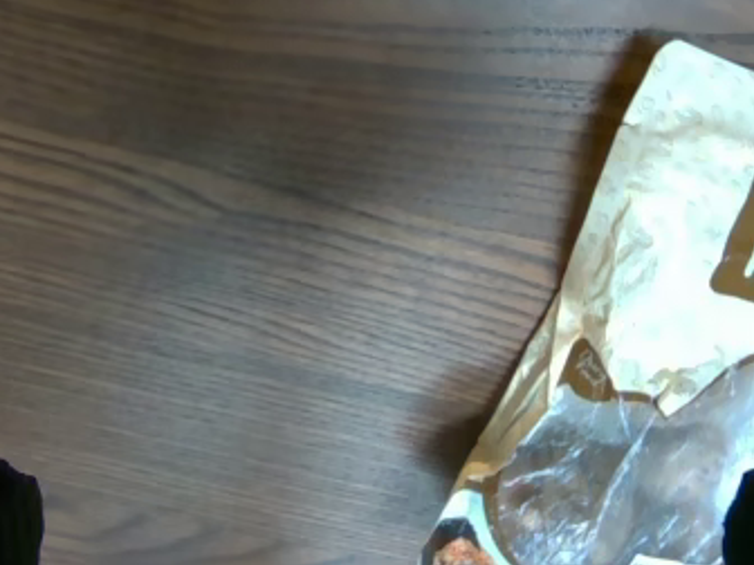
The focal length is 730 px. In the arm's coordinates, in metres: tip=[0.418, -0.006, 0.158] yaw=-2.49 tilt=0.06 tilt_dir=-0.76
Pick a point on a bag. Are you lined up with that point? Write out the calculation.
Bag: pixel (732, 377)
Where the gripper would land: (379, 156)
Error right in the picture ~ 0.123 m
Error up in the picture ~ -0.070 m
Picture right, in the arm's axes = (cos(yaw), sin(yaw)) = (cos(-2.49), sin(-2.49)) = (-0.795, -0.606)
Picture up, in the arm's axes = (-sin(yaw), cos(yaw)) = (0.606, -0.795)
Move = error right * picture right + error up * picture up = 0.123 * (-0.795, -0.606) + (-0.070) * (0.606, -0.795) = (-0.140, -0.019) m
New position = tip + move = (0.418, -0.006) + (-0.140, -0.019) = (0.278, -0.025) m
Distance to move = sqrt((-0.140)**2 + (-0.019)**2) = 0.141 m
Lined up (within 0.02 m)? 0.141 >= 0.02, so no
